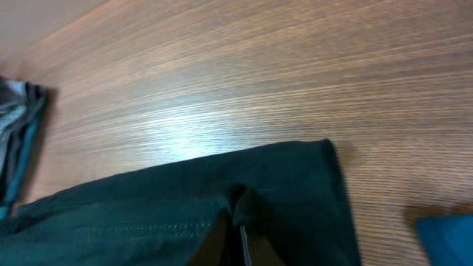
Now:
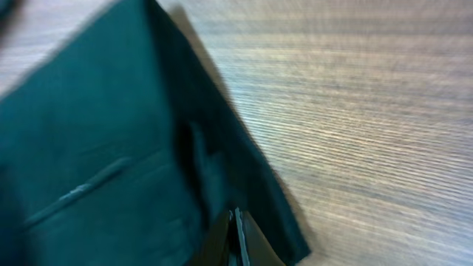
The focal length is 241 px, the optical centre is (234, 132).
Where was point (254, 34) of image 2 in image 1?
[208, 101]
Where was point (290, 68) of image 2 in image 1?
[234, 122]
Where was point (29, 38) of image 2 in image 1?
[64, 125]
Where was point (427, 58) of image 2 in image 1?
[311, 102]
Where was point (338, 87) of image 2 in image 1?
[263, 131]
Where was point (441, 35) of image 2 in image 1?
[317, 85]
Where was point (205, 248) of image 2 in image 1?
on the gripper
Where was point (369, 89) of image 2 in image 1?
[281, 129]
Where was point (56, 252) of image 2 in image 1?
out of view
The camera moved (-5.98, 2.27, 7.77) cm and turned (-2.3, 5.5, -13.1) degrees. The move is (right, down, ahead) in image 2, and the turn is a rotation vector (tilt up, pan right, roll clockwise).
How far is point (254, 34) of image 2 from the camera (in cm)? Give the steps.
Same point in image 1: (208, 101)
Lens distortion: small
Corrected for the turn = (208, 101) rotated by (2.3, -5.5, 13.1) degrees = (193, 83)
Parallax in x = 193 - 254 = -61 px
Pixels from centre = 193 - 234 = -41 px
Depth = (focal length * move right - pixels from centre * move ahead) / parallax = (241 * (-5.98) - (-41) * 7.77) / (-61) = (-1441.18 - (-318.57)) / (-61) = -1122.61 / (-61) = 18.4 cm
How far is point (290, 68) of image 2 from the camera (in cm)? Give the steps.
Same point in image 1: (234, 122)
Lens distortion: small
Corrected for the turn = (234, 122) rotated by (2.3, -5.5, 13.1) degrees = (214, 110)
Parallax in x = 214 - 290 = -76 px
Pixels from centre = 214 - 234 = -20 px
Depth = (focal length * move right - pixels from centre * move ahead) / parallax = (241 * (-5.98) - (-20) * 7.77) / (-76) = (-1441.18 - (-155.4)) / (-76) = -1285.78 / (-76) = 16.9 cm
